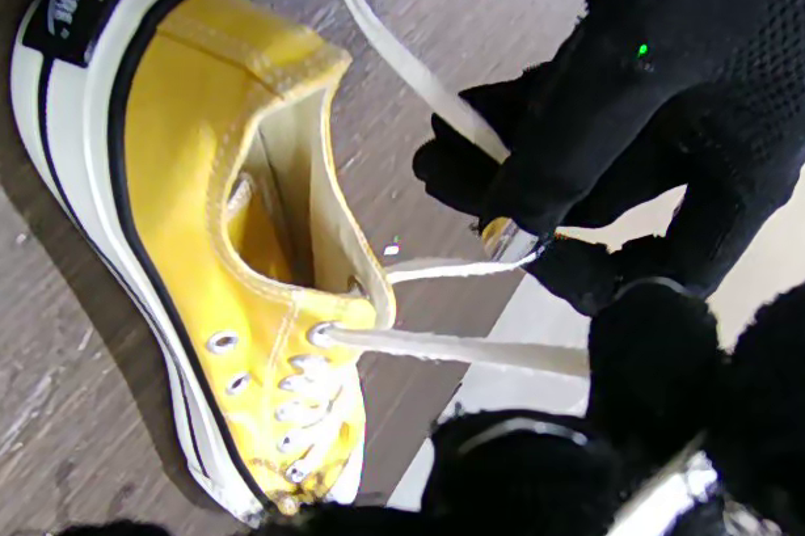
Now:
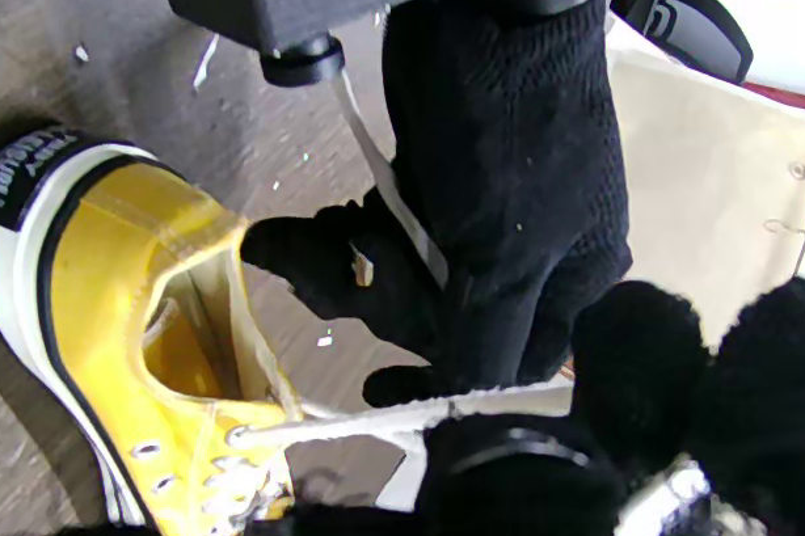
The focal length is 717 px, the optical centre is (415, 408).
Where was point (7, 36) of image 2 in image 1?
out of view
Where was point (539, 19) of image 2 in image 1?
out of view
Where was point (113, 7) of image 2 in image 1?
out of view
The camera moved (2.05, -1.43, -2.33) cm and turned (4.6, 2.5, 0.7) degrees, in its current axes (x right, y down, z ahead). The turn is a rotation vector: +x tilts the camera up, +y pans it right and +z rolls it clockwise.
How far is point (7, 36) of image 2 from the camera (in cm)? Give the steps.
In image 1: out of view, so can't triangulate
Depth ~ 17.7 cm
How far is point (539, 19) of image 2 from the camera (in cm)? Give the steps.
In image 1: out of view, so can't triangulate
Depth ~ 16.0 cm
